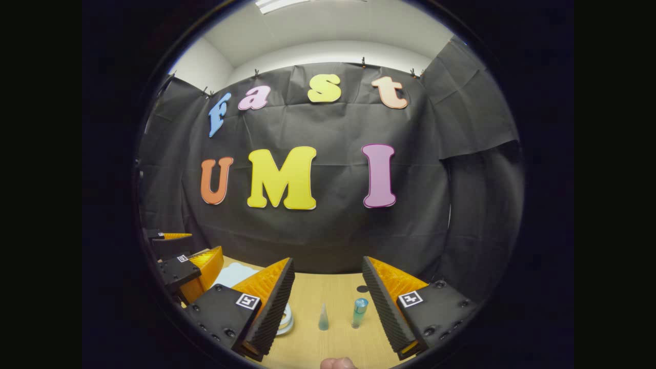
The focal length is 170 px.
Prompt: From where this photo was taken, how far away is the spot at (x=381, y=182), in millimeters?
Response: 773

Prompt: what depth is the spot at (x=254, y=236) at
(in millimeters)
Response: 867

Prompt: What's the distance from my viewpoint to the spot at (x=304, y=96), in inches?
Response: 32.0

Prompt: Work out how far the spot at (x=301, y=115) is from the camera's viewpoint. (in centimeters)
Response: 81.2

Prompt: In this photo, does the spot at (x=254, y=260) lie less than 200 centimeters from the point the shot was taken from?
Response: yes

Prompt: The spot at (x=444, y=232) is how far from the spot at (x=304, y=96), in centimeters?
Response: 121.6

